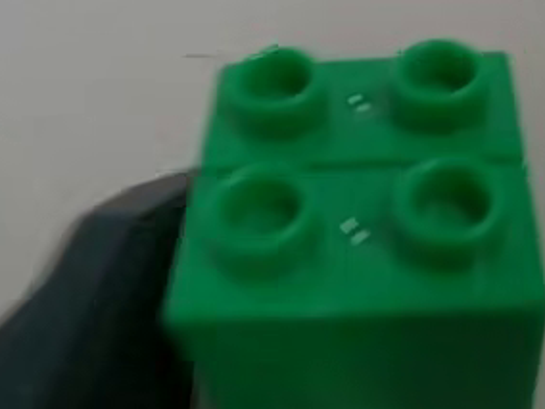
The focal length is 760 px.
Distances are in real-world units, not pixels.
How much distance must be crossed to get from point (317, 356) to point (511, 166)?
0.026m

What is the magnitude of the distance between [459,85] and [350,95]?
12 millimetres

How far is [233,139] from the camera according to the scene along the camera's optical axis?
0.079 metres

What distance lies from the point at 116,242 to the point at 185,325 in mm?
17

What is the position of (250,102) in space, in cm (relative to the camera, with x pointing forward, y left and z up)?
(7.7, 0.2, 1.0)

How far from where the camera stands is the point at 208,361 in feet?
0.228

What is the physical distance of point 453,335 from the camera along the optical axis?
0.064 metres

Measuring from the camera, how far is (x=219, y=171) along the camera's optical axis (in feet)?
0.251

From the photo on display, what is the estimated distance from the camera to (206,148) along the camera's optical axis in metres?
0.079

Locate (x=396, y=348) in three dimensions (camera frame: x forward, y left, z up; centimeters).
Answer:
(6.6, -1.1, -1.3)

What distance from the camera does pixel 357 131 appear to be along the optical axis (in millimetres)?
77

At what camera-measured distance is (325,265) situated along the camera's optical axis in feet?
0.218

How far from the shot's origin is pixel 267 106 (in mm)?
76

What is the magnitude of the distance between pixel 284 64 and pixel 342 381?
0.034m

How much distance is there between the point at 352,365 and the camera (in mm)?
68

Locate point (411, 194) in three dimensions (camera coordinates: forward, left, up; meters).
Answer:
(0.067, -0.013, 0.001)

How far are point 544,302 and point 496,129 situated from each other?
2.0 cm
